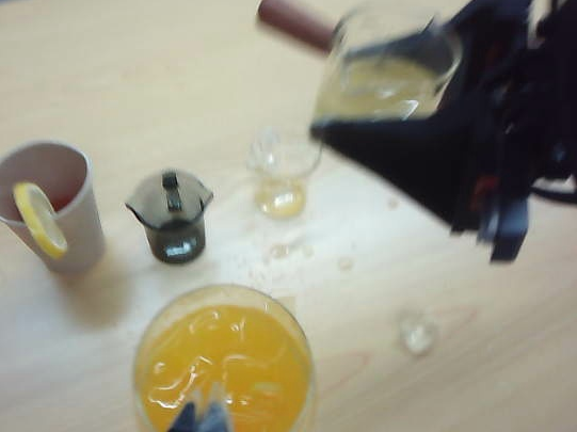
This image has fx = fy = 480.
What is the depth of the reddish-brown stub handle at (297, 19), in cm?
25.2
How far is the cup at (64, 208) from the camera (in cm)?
37.2
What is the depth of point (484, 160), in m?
0.19
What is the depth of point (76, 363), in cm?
37.5
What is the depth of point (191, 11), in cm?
61.7
